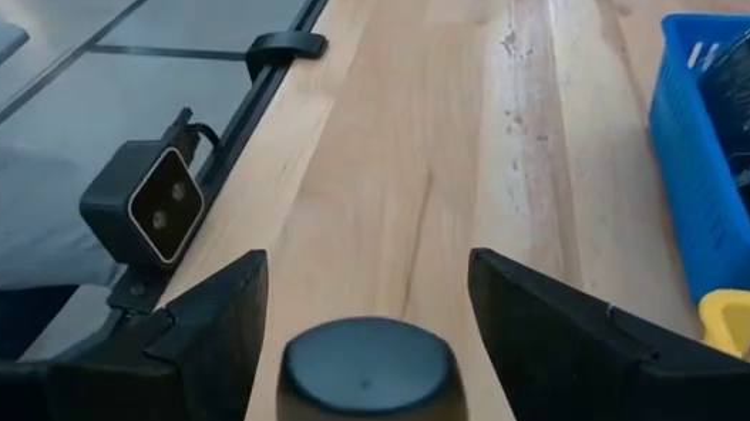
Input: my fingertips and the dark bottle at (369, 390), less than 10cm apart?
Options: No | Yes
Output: Yes
